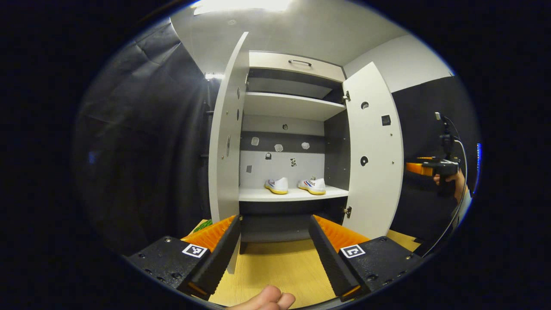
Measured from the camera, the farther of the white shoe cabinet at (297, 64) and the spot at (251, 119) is the spot at (251, 119).
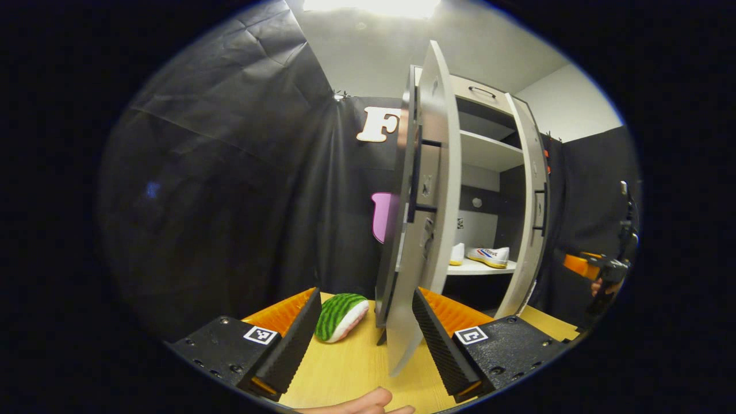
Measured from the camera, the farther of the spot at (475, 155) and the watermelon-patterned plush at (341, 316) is the spot at (475, 155).
